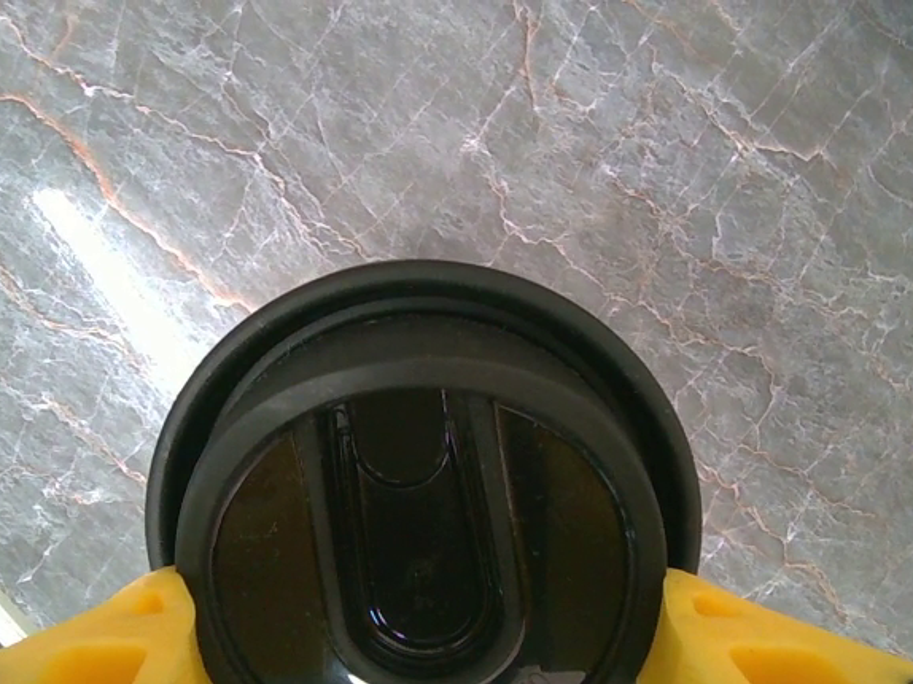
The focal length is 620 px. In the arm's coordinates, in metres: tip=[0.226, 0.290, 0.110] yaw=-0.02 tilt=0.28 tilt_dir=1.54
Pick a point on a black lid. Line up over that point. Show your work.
Black lid: at (423, 509)
Going straight down, the gripper lands at: (439, 594)
Offset right in the image ≈ -0.003 m
Offset up in the image ≈ 0.014 m
Image right, in the arm's axes = (cos(yaw), sin(yaw)) = (cos(-0.02), sin(-0.02)) = (1.000, -0.020)
Image up, in the arm's axes = (-sin(yaw), cos(yaw)) = (0.020, 1.000)
Move = offset right * image right + offset up * image up = -0.003 * (1.000, -0.020) + 0.014 * (0.020, 1.000) = (-0.003, 0.014) m
Goal = tip + move = (0.226, 0.290) + (-0.003, 0.014) = (0.223, 0.304) m
Length of the move = sqrt((-0.003)^2 + 0.014^2) = 0.014 m
Lined up already (within 0.02 m)? 0.014 < 0.02, so yes
